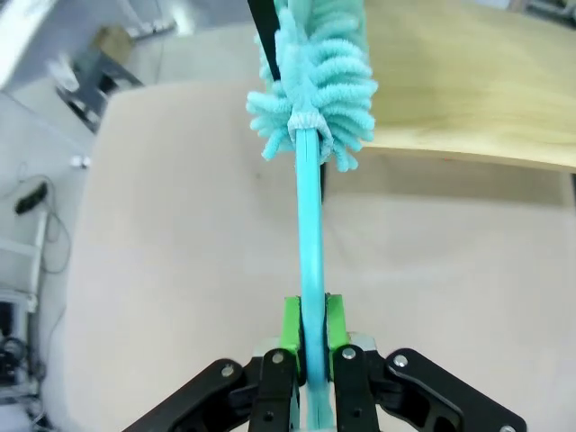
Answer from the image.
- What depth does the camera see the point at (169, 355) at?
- 39.7 cm.
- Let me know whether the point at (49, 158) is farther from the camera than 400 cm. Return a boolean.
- False
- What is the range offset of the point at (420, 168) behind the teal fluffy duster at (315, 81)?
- 27.4 cm.
